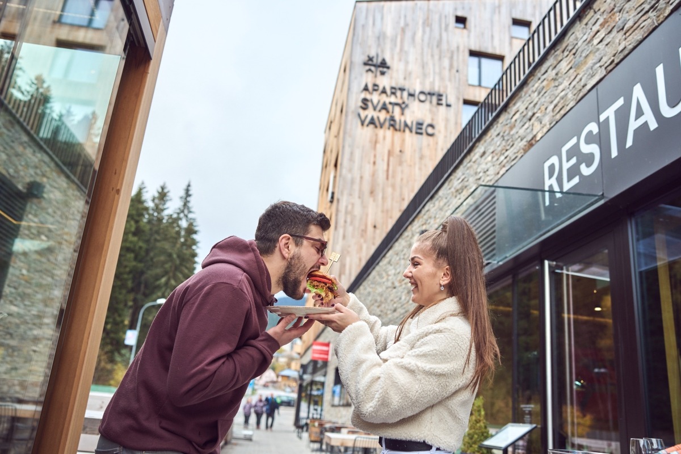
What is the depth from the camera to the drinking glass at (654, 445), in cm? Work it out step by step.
Edges: (643, 438), (664, 448)
True size parallel to the image plane ≈ 8.6 cm
Size in pixels = sqrt((664 - 643)^2 + (448 - 438)^2) = 23 px
Focal length ≈ 530 px
Depth = focal length * true size / size in pixels = 530 * 8.6 / 23 = 198.2 cm
